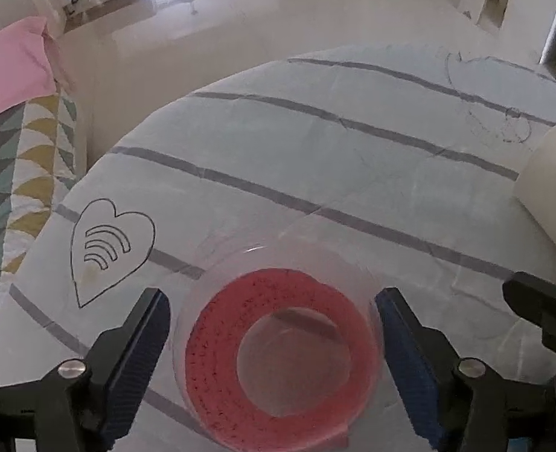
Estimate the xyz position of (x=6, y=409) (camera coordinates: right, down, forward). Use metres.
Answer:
(-0.059, 0.042, 0.059)

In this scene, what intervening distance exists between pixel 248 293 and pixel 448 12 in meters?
1.94

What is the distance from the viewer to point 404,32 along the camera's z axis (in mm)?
1419

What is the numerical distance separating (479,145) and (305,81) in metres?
0.13

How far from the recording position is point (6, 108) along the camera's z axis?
2.785 ft

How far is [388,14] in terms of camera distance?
151.0cm

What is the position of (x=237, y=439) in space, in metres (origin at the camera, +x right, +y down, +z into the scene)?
(-0.011, 0.062, 0.095)

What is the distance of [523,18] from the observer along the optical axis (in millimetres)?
1185

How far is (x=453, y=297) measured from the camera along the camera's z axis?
0.556 feet

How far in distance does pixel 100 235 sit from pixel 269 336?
119 millimetres

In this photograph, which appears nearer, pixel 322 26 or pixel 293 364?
pixel 293 364

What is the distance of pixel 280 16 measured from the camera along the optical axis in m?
1.59

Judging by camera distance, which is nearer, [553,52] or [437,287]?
[437,287]

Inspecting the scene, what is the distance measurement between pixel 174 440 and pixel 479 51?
1.70m

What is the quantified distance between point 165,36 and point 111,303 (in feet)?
5.96

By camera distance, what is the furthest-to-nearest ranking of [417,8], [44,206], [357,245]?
[417,8]
[44,206]
[357,245]

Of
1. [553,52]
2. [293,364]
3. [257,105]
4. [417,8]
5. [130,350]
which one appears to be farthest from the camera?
[417,8]

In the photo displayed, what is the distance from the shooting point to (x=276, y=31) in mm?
1522

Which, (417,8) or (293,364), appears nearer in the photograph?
(293,364)

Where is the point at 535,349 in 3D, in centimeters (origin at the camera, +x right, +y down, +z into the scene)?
(13.1, 6.5, 14.9)

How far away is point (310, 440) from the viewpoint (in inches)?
3.58

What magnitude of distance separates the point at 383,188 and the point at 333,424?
0.14m

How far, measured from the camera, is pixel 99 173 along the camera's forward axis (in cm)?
23.3
